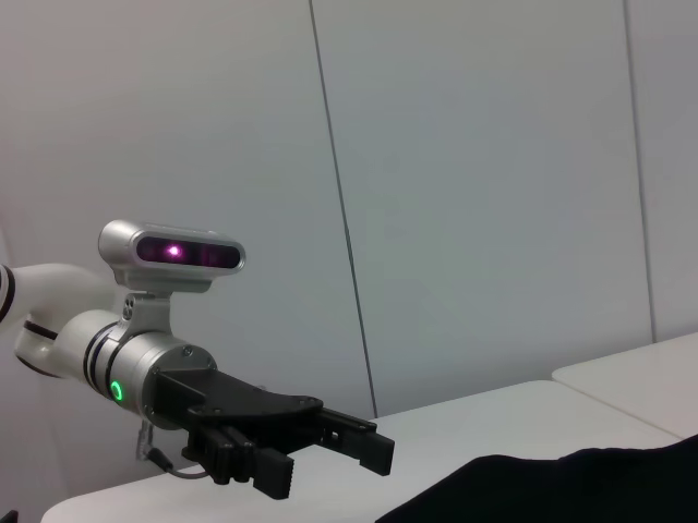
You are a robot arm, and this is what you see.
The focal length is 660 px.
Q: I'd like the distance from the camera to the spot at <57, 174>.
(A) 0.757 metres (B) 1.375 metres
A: A
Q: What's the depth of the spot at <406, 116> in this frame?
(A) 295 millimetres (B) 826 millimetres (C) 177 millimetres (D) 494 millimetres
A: B
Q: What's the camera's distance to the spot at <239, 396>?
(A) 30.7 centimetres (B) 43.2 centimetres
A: B
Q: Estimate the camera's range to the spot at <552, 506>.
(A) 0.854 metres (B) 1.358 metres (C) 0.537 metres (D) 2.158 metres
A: C
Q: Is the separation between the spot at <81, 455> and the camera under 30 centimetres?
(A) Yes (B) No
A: B
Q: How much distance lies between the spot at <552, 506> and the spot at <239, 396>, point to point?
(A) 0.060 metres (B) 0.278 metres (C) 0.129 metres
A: B
